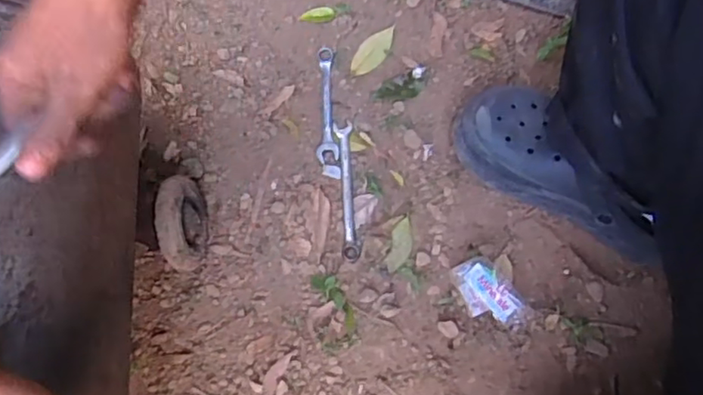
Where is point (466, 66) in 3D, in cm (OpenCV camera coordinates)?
(13.9, -15.9, 72.8)

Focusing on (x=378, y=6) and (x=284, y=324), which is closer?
(x=284, y=324)

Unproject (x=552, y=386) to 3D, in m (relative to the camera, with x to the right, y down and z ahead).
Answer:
(0.201, 0.188, 0.607)

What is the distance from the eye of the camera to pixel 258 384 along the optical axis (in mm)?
607

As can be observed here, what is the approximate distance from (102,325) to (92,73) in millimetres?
183

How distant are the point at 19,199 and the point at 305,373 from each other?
33.1 cm

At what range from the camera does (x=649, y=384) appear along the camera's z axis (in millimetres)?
617

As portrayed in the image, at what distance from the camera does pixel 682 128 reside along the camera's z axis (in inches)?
15.92

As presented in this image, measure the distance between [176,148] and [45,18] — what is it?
38.0cm

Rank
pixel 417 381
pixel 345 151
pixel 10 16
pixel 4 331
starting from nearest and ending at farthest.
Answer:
pixel 4 331, pixel 10 16, pixel 417 381, pixel 345 151

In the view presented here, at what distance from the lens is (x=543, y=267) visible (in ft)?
2.120

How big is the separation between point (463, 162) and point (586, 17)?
21.3 cm

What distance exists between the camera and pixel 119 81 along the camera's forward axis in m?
0.352

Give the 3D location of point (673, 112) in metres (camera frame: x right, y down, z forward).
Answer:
(0.216, -0.057, 0.406)

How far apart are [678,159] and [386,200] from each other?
310 millimetres

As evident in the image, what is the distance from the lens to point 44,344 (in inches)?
14.59

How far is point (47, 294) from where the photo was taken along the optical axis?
15.10 inches

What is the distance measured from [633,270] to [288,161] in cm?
39.3

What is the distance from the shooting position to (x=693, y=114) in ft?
1.265

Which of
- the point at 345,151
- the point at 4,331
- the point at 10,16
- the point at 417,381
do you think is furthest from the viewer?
the point at 345,151

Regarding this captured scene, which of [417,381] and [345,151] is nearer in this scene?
[417,381]

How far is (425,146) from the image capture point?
0.695 m

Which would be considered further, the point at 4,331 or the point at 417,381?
the point at 417,381
